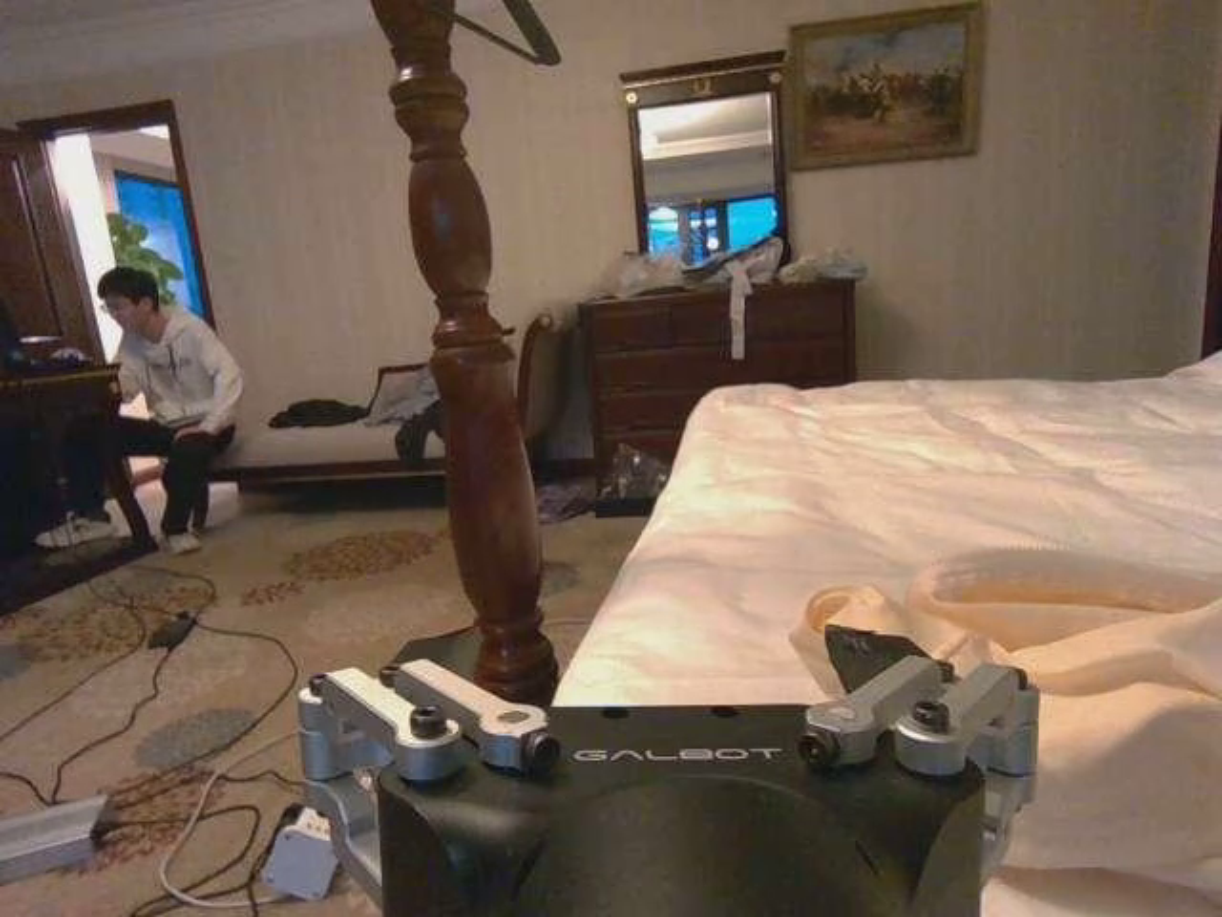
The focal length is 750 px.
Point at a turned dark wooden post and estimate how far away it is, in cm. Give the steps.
Position in the image: (493, 516)
Endpoints: (433, 355), (505, 344)
Span in pixels = √((505 − 433)² + (355 − 344)²) = 73 px
Actual span ≈ 7.5 cm
Distance from the camera = focal length × actual span / span in pixels = 750 × 7.5 / 73 = 77.1 cm
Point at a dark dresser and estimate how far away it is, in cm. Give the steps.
Position in the image: (655, 348)
Endpoints: (591, 395), (853, 366)
Span in pixels = √((853 − 591)² + (395 − 366)²) = 264 px
Actual span ≈ 114.4 cm
Distance from the camera = focal length × actual span / span in pixels = 750 × 114.4 / 264 = 325.0 cm
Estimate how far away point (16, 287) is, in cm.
402.3
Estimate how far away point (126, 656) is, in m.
2.168
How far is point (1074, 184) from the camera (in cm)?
336.1
